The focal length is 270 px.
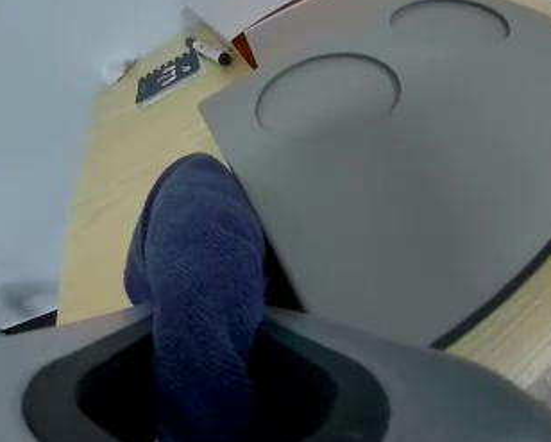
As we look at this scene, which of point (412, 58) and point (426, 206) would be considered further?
point (412, 58)

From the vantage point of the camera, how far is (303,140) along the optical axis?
130 mm

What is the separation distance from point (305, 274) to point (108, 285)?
0.525 feet

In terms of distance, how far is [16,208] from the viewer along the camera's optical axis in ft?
1.769

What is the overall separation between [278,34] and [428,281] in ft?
0.765

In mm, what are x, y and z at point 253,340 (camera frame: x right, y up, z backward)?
(-6, -40, -89)

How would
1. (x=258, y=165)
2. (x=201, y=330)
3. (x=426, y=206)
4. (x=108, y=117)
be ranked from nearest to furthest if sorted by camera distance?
1. (x=201, y=330)
2. (x=426, y=206)
3. (x=258, y=165)
4. (x=108, y=117)

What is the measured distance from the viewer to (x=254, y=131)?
0.466 ft

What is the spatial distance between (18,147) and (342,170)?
701 millimetres

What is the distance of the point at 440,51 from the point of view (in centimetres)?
13.3

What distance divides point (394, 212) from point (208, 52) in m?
0.319

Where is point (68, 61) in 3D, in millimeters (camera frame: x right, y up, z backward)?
(-388, 299, -360)

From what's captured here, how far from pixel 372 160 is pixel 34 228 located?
90.3cm

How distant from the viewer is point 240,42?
0.679ft

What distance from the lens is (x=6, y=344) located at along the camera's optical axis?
45 millimetres

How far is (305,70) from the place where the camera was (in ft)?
0.523

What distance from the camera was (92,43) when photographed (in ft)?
1.176

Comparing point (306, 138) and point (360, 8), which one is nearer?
point (306, 138)

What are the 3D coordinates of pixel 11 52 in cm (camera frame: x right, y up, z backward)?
(-48.6, 30.4, -28.9)

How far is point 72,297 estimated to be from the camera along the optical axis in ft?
0.593

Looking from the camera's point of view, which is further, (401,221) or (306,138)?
(306,138)

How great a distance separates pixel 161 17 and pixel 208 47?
0.661 feet

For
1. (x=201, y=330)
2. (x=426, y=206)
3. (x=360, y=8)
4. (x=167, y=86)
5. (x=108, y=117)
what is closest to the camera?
(x=201, y=330)
